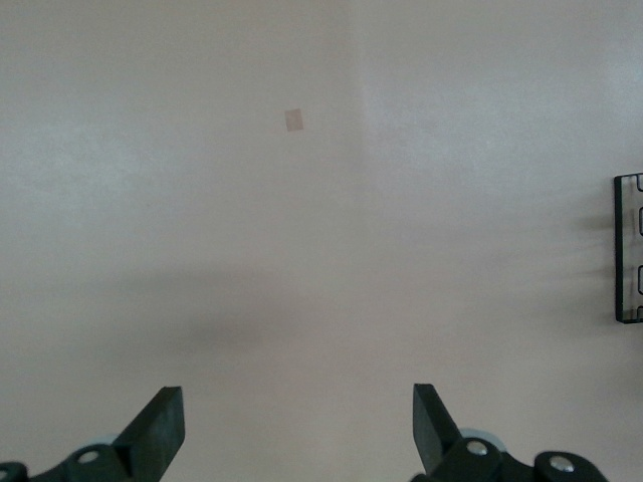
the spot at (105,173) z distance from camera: 23 inches
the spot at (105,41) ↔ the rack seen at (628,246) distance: 33 inches
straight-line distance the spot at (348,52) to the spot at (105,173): 16 inches
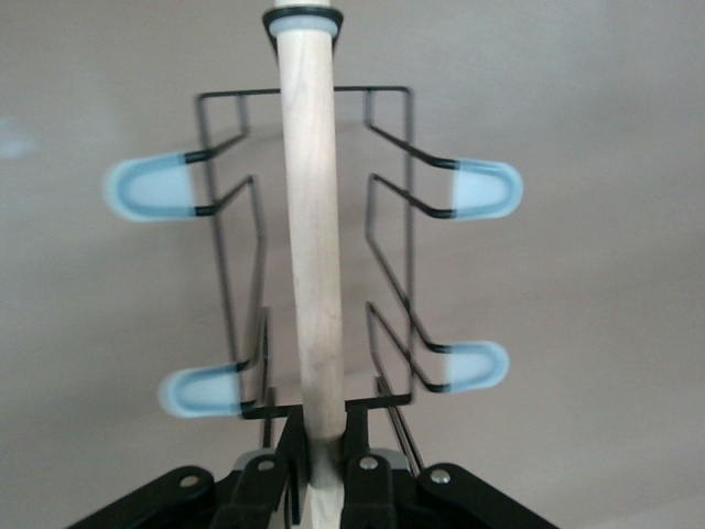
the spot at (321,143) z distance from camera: 4 inches
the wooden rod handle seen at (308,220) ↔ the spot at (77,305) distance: 15 inches
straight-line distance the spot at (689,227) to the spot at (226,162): 18 inches
